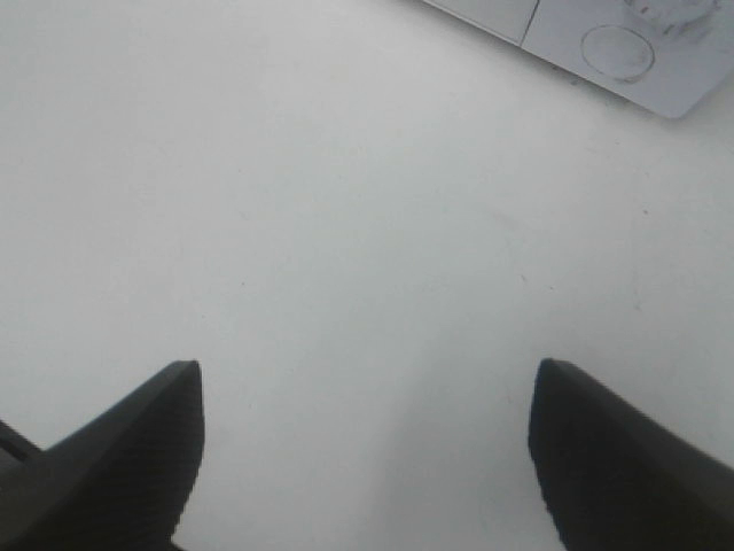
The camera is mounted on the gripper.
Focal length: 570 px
[INFO] the round button width across: 3.6 cm
